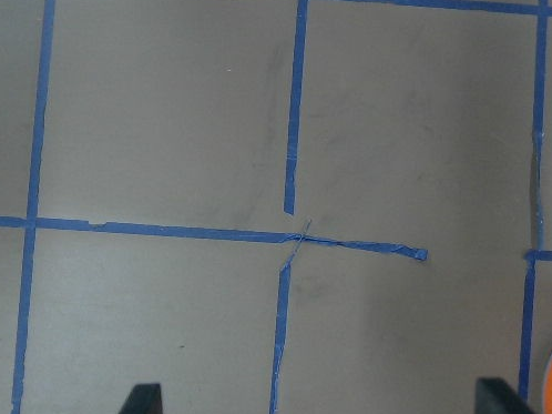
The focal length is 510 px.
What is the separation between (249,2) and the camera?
0.50m

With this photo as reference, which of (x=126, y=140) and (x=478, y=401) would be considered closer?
(x=478, y=401)

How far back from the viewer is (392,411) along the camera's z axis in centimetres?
49.6

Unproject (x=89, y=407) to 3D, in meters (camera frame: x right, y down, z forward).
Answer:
(-0.178, 0.191, 0.489)

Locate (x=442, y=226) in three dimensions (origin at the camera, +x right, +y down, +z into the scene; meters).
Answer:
(0.162, 0.019, 0.500)

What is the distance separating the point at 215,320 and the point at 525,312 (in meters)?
0.30

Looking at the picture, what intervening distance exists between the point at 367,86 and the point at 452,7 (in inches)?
4.51

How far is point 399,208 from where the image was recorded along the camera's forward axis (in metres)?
0.50

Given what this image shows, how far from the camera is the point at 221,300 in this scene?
19.44 inches

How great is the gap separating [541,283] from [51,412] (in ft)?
1.60

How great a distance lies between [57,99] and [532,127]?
0.46m

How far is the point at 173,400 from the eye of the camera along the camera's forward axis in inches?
19.34

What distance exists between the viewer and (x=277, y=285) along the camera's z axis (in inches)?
19.50

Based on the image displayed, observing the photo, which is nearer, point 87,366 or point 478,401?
point 478,401

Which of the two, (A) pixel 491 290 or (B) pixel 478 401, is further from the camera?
(A) pixel 491 290

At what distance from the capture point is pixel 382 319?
49.7 cm

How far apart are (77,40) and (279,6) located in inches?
7.79

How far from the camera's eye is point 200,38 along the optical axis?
0.50 meters

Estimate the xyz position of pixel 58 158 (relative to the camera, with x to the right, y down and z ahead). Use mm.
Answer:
(-208, -47, 492)

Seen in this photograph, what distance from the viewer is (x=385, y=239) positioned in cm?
49.8

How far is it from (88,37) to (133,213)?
0.17 meters
